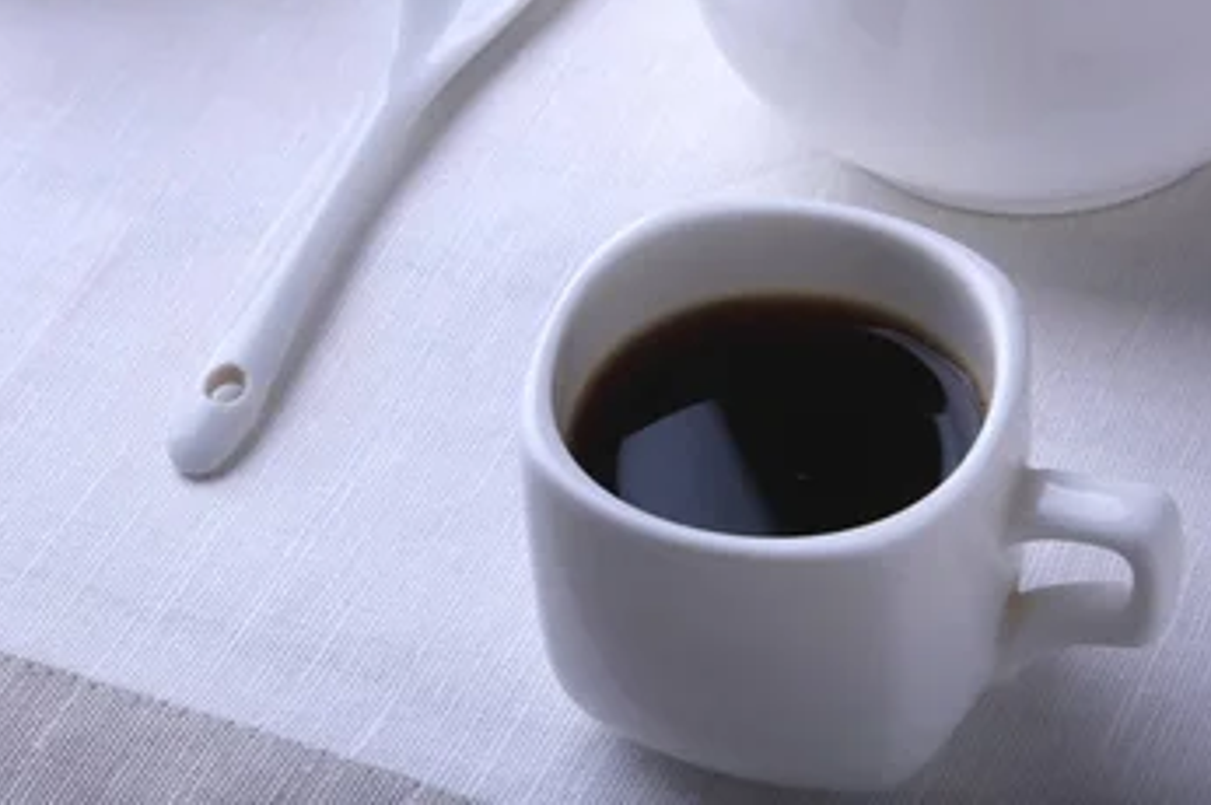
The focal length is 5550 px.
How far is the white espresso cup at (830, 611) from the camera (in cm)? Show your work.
Endpoints: (524, 516), (1182, 516)
Actual size: about 8.8 cm
Apparent size = 1182 - 524 = 658 px
Depth = focal length * actual size / apparent size = 5550 * 8.8 / 658 = 74.2 cm
